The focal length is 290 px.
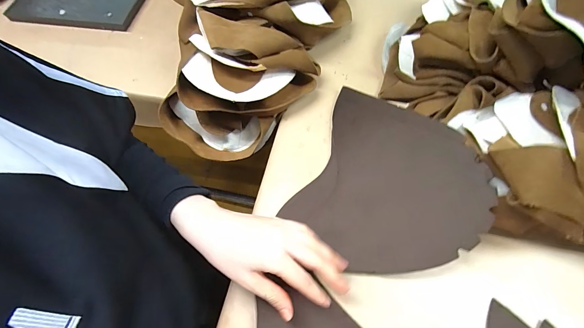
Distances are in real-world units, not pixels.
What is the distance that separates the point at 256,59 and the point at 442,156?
0.28 meters

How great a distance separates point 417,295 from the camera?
340 millimetres

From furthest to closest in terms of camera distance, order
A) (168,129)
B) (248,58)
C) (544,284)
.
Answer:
(168,129) → (248,58) → (544,284)

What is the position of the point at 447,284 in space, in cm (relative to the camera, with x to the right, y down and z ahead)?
(18.3, 14.2, 34.3)

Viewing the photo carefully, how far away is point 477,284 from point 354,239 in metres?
0.15

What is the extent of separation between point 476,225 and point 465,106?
162 millimetres

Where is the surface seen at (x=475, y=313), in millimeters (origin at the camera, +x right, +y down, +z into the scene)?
(206, 168, 327)

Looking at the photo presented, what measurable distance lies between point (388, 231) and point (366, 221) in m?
0.03

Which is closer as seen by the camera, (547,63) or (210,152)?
(547,63)

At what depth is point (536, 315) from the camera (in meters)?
0.32

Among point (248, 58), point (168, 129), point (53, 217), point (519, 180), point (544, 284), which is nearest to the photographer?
point (53, 217)

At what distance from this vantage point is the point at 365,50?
51.6cm

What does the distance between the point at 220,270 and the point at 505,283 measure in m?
0.32

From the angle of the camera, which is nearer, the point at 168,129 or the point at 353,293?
the point at 353,293

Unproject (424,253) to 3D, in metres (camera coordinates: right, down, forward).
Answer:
(0.150, 0.101, 0.329)

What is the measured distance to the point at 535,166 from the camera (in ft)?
0.94

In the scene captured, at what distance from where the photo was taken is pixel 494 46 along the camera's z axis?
1.192 feet

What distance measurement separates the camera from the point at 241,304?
0.34 m

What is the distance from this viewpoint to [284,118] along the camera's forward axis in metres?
0.46

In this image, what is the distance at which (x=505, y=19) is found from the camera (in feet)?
1.11

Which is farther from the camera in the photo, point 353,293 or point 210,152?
point 210,152

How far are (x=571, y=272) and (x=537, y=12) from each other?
301mm

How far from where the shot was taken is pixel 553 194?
0.28 m
